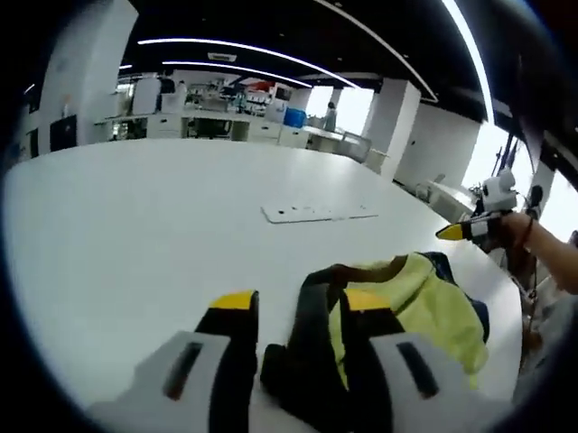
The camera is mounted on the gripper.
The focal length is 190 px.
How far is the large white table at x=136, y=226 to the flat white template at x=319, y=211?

336 mm.

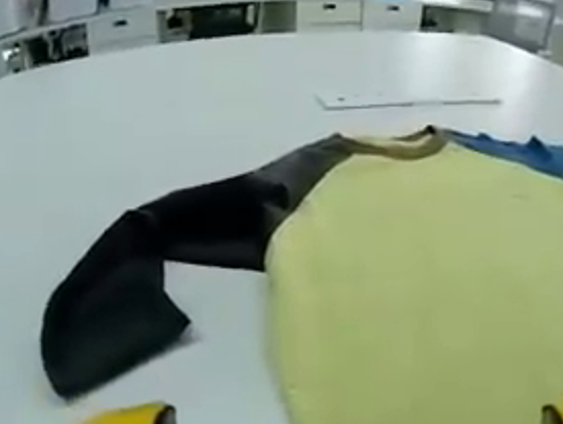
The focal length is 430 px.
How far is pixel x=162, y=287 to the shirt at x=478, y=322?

203 mm.

